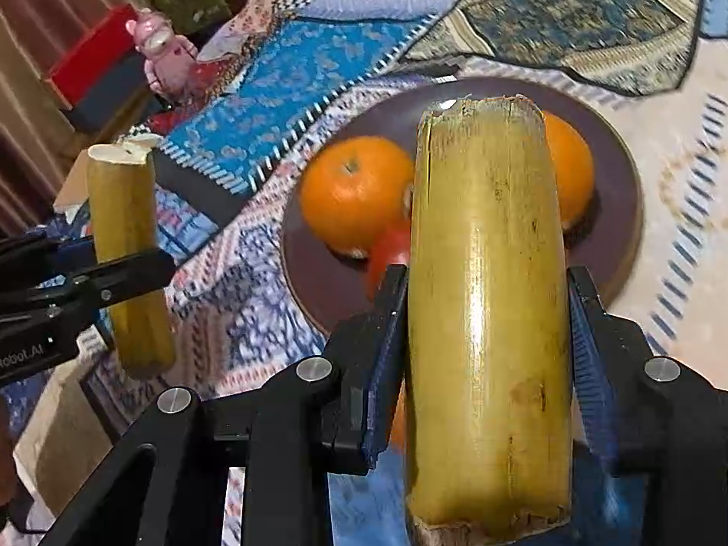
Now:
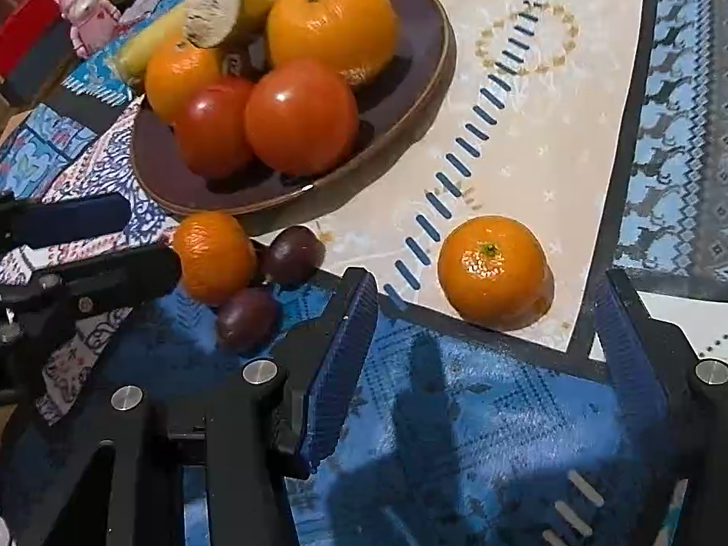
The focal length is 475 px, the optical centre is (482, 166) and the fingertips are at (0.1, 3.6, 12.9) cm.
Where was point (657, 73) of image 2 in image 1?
out of view
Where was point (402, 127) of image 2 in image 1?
[616, 284]
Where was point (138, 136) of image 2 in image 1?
[290, 255]
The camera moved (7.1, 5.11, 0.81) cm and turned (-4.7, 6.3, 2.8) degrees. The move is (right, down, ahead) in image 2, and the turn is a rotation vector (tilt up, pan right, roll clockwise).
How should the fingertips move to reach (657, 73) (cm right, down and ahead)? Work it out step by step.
Match in image 1: out of view, so can't triangulate
Depth by eye ~ 18.6 cm
Right of the camera ~ 7.3 cm
Down from the camera ~ -3.9 cm
From the fingertips = (right, down, depth) - fingertips = (7.3, -3.9, 18.6) - (0.1, 3.6, 12.9) = (7.2, -7.5, 5.7) cm
Between the fingers? no
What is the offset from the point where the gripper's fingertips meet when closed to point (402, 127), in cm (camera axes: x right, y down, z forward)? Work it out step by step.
Match in image 1: (616, 284)
Lens distortion: small
Corrected for the turn = (616, 284) rotated by (4.7, -6.3, -2.8) degrees = (564, 236)
Disparity in x = 564 - 402 = 162 px
Pixels from centre = 564 - 482 = 82 px
Depth = (focal length * move right - pixels from centre * move ahead) / disparity = (475 * 7.1 - 82 * 0.81) / 162 = (3372.5 - 66.42) / 162 = 3306.08 / 162 = 20.4 cm
Right of the camera = (x - centre x) * depth / focal length = (402 - 482) * 20.4 / 475 = -3.4 cm
Down from the camera = (y - centre y) * depth / focal length = (127 - 166) * 20.4 / 475 = -1.7 cm
From the fingertips = (right, down, depth) - fingertips = (-3.4, -1.7, 20.4) - (0.1, 3.6, 12.9) = (-3.5, -5.3, 7.5) cm
Between the fingers? no
